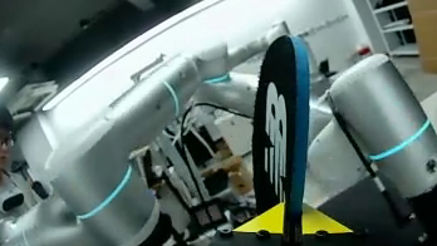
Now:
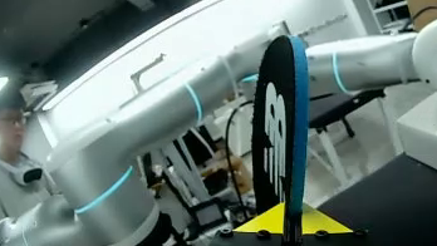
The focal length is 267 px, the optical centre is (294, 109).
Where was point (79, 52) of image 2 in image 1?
[79, 52]
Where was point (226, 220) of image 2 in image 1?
[226, 220]
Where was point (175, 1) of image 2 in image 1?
[175, 2]
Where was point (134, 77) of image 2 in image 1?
[134, 77]
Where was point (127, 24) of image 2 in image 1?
[127, 25]
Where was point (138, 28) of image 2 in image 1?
[138, 28]
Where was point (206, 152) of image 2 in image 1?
[206, 152]
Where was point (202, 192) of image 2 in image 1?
[203, 193]
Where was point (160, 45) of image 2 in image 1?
[159, 46]
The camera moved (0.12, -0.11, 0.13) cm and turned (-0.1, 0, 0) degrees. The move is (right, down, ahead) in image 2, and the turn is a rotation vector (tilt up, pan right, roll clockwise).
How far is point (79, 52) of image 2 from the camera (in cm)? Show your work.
Same point in image 1: (79, 52)
Lens distortion: too large to triangulate
Depth ≈ 385.5 cm
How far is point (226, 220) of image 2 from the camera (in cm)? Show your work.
Same point in image 1: (226, 220)
Lens distortion: too large to triangulate
Depth ≈ 178.3 cm
